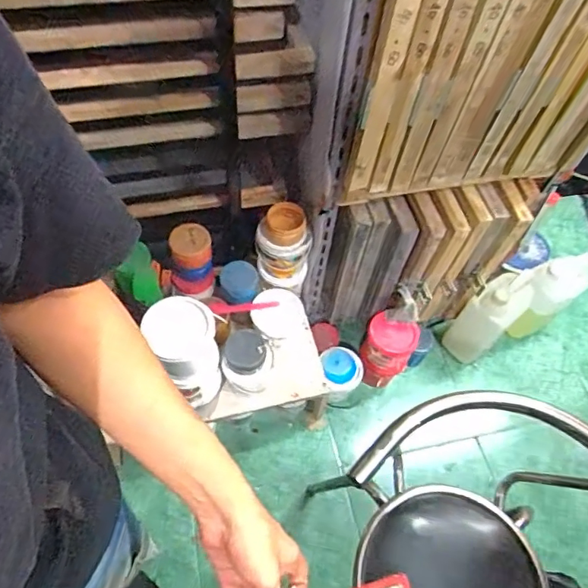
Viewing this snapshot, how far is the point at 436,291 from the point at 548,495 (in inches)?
26.28

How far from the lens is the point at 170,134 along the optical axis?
104.6 centimetres

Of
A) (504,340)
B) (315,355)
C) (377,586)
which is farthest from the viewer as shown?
(504,340)

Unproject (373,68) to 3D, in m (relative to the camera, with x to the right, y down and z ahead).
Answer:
(0.122, -0.347, 0.774)

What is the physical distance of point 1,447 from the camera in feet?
0.842

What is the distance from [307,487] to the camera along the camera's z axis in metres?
1.364

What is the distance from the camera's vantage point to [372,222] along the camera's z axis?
111.2 cm

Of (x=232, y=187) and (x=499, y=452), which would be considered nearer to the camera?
(x=232, y=187)

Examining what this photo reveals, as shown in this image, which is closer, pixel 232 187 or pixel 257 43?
pixel 257 43

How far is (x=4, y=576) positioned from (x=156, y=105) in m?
0.870

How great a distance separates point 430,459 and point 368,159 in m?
0.939

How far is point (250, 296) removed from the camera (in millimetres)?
1299

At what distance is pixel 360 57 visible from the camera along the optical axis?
0.809 m

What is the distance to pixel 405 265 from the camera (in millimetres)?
1222

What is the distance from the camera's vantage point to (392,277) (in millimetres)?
1267

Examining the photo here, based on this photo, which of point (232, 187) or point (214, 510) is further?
point (232, 187)

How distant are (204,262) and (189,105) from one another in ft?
1.131

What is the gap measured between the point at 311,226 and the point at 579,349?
3.446 ft

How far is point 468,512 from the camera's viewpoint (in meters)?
0.923

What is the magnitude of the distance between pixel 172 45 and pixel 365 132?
37.0cm

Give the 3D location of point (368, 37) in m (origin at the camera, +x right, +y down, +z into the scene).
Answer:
(0.115, -0.395, 0.773)

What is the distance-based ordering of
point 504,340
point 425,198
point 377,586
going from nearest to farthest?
point 377,586 < point 425,198 < point 504,340

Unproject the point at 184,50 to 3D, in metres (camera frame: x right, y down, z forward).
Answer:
(-0.192, -0.426, 0.879)
